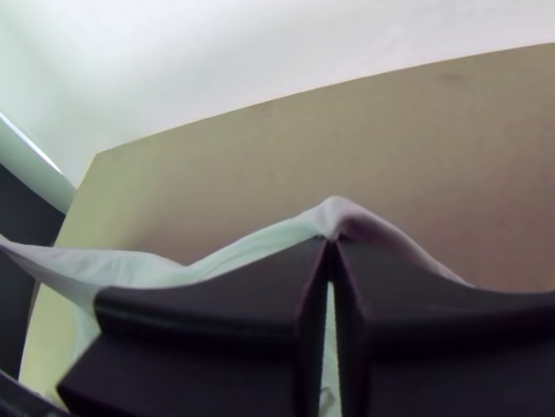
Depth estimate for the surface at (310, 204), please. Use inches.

15.6 in

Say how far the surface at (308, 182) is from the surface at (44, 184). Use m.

1.452 m

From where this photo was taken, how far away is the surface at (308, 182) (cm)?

41.3 cm

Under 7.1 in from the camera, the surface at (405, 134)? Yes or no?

No

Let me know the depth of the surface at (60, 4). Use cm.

46.6 cm

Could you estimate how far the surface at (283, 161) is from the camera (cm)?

45.5 cm

